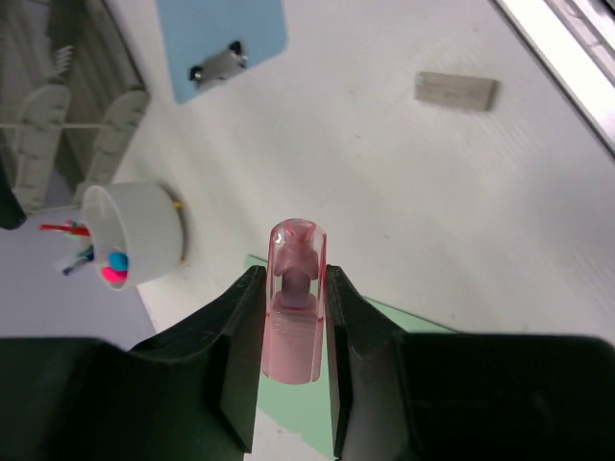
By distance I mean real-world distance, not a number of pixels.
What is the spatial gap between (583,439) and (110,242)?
54.2 centimetres

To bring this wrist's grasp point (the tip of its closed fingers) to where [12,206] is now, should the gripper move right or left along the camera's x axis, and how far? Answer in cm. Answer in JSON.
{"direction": "left", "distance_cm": 18.5}

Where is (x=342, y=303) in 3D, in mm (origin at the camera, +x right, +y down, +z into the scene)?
(9, 18, 103)

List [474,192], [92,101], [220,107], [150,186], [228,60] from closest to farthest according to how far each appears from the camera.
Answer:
[474,192] → [228,60] → [220,107] → [150,186] → [92,101]

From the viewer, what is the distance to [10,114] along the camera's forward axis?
0.574 metres

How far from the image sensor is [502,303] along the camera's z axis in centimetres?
28.0

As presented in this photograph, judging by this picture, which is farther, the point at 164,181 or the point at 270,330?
the point at 164,181

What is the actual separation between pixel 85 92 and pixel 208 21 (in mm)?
382

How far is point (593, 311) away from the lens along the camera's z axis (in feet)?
0.797

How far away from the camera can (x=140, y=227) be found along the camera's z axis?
18.79 inches

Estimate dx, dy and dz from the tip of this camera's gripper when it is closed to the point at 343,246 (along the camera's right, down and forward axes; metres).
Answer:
(0.039, -0.006, 0.219)

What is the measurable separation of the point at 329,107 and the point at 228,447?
1.026 ft

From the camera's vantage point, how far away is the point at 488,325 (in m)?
0.290

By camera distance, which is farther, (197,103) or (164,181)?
(164,181)

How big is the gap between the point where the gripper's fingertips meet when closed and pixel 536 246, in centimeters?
19.5

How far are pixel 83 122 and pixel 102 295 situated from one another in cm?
33.0

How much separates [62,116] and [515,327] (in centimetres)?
57.3

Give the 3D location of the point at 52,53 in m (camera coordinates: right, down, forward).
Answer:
(-0.467, -0.330, 0.672)

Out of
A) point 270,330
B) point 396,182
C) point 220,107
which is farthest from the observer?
point 220,107

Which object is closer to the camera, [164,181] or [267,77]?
[267,77]

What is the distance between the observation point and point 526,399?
0.102ft

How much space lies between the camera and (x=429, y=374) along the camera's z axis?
0.033 metres

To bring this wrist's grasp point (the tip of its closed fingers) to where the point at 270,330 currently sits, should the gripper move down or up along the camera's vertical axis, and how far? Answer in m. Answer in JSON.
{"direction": "down", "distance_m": 0.024}

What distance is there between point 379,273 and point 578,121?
0.188 metres

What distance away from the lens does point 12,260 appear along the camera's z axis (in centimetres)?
61.8

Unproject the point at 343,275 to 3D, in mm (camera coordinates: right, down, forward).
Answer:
(12, 14, 132)

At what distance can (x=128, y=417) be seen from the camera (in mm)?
43
